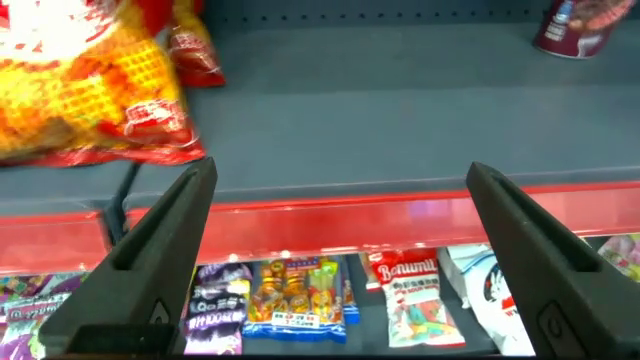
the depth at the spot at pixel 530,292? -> 92 mm
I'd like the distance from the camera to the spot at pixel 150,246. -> 86 mm
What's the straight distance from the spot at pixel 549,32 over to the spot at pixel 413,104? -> 197 mm
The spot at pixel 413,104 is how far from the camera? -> 283 mm
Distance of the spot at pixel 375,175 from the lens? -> 218 mm
